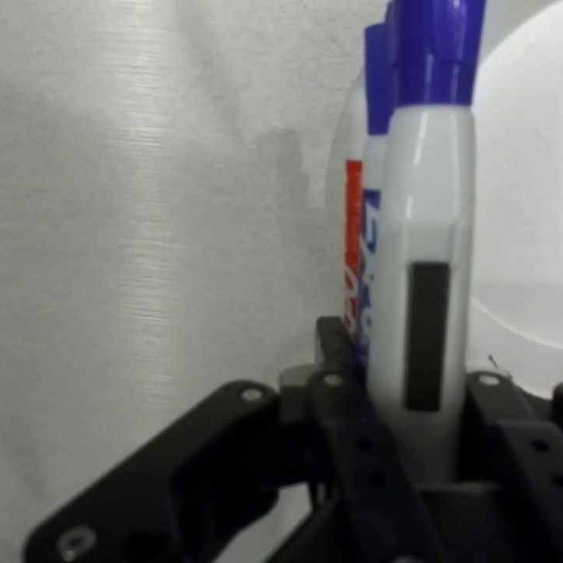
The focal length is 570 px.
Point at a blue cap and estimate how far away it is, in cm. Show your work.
Pixel: (436, 24)
Edge pixels: (396, 53), (478, 53)
Size in pixels = 478 - 396 = 82 px
Physical size ≈ 1.5 cm
Depth = focal length * physical size / size in pixels = 570 * 1.5 / 82 = 10.4 cm
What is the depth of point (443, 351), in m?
0.115
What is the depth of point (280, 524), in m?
0.326
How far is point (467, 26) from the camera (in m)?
0.106
